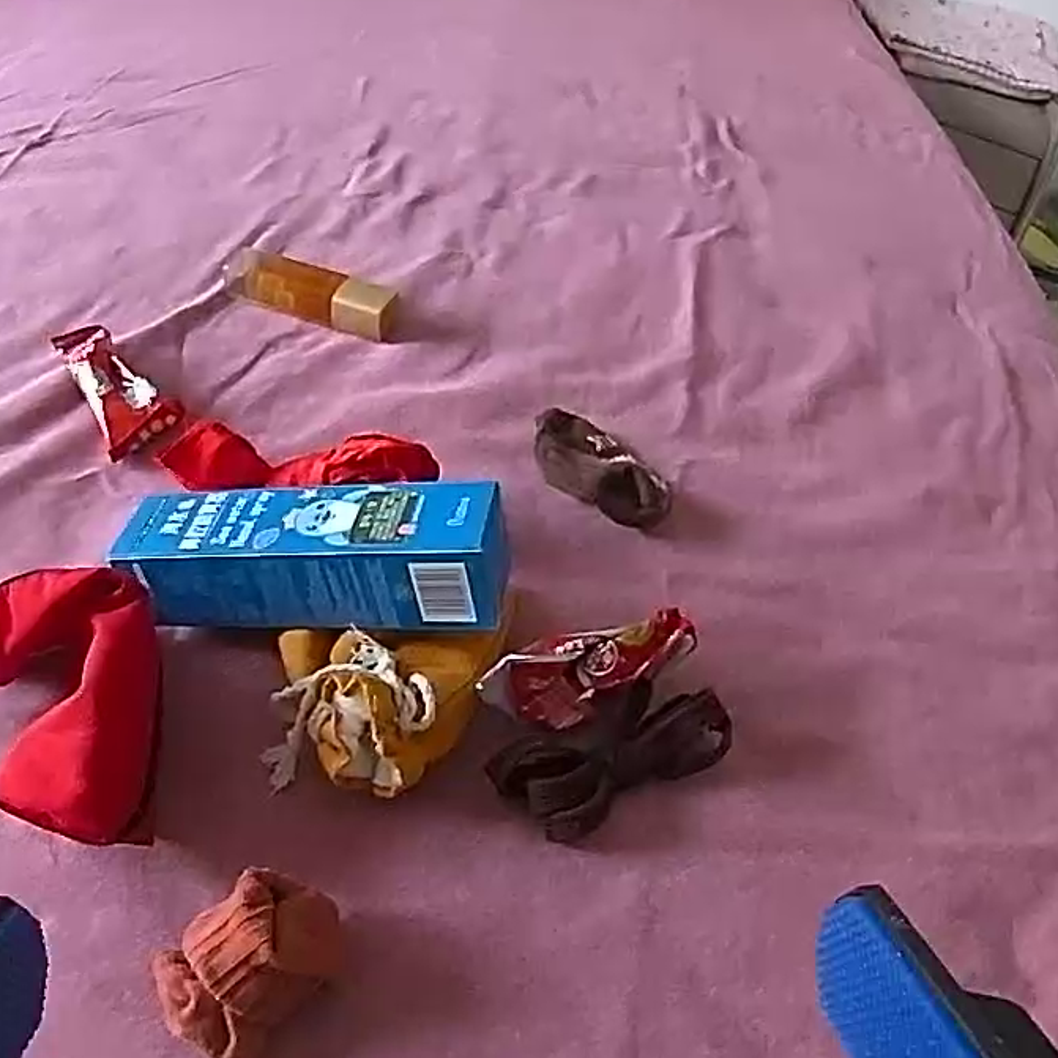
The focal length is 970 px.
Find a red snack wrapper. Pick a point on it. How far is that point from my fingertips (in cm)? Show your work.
Where the fingertips would meet: pixel (438, 896), depth ~ 12.9 cm
Red snack wrapper: pixel (546, 683), depth ~ 41.5 cm
Ahead = object depth - fingertip depth = 41.5 - 12.9 = 28.6 cm
Right of the fingertips ~ 4.9 cm
Down from the fingertips ~ -1.3 cm
Distance = sqrt(ahead**2 + right**2 + down**2) = sqrt(28.6**2 + 4.9**2 + (-1.3)**2) = 29.0 cm
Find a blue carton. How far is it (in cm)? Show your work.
Position in the image: (415, 555)
Edge pixels: (307, 489), (310, 626)
Span in the image = sqrt((310 - 307)**2 + (626 - 489)**2) = 137 px
Real span ~ 6.0 cm
Depth = focal length * real span / span in the image = 970 * 6.0 / 137 = 42.5 cm
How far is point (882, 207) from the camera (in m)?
0.778
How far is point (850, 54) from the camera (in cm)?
107.1
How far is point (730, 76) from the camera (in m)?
0.947
